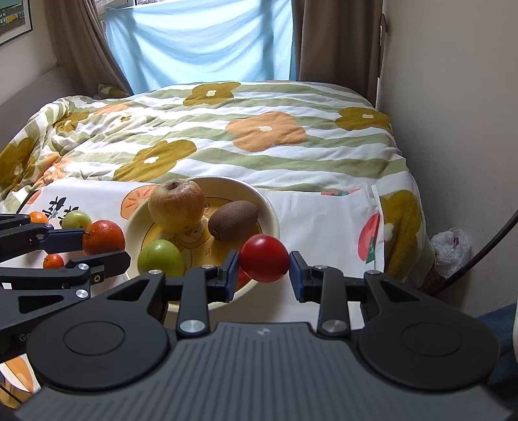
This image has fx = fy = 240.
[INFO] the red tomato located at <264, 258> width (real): 3.0 cm
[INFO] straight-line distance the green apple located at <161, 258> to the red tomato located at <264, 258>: 14.2 cm
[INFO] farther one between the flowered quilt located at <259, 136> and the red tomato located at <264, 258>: the flowered quilt
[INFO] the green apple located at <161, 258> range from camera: 22.6 cm
